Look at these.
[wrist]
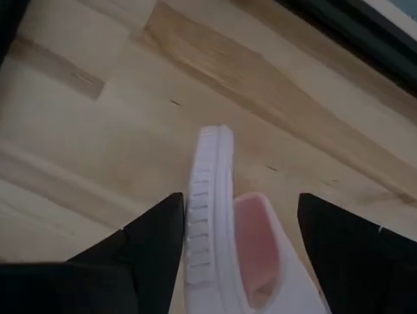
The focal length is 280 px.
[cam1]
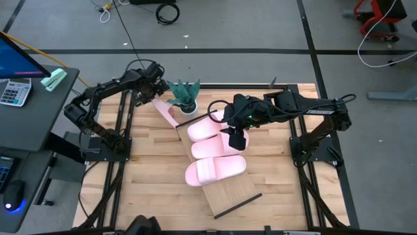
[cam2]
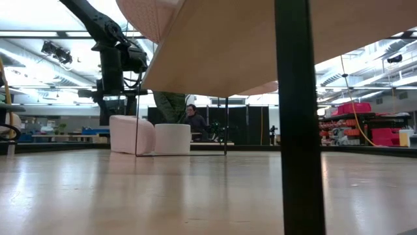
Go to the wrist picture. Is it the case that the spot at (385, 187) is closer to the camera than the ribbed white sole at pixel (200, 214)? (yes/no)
No
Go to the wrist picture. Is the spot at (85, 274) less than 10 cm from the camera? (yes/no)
Yes
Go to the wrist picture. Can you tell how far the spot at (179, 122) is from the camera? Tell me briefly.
Looks like 18.4 cm.
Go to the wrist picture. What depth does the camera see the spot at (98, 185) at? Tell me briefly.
It's 18.4 cm away.
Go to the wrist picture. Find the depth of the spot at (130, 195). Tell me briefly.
Somewhere near 18.7 cm.
